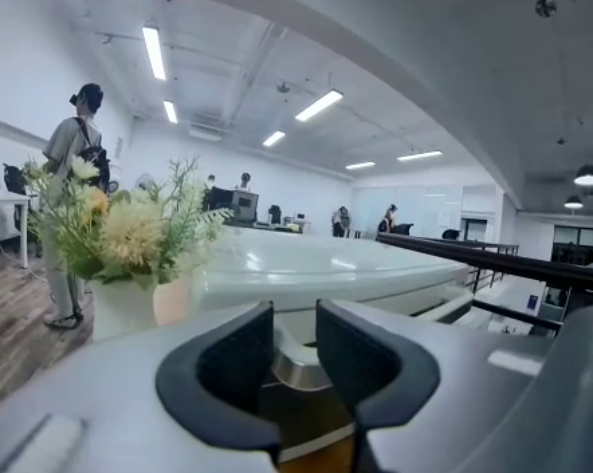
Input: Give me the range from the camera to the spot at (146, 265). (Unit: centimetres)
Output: The depth is 15.5 cm.
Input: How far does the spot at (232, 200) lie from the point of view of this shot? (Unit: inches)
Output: About 103.4 in.
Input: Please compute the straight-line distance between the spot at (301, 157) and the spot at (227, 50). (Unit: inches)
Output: approx 146.8 in
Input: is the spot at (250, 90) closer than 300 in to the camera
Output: Yes.
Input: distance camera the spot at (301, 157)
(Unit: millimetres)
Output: Its depth is about 5667 mm.
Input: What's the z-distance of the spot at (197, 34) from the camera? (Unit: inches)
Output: Depth: 70.1 in.
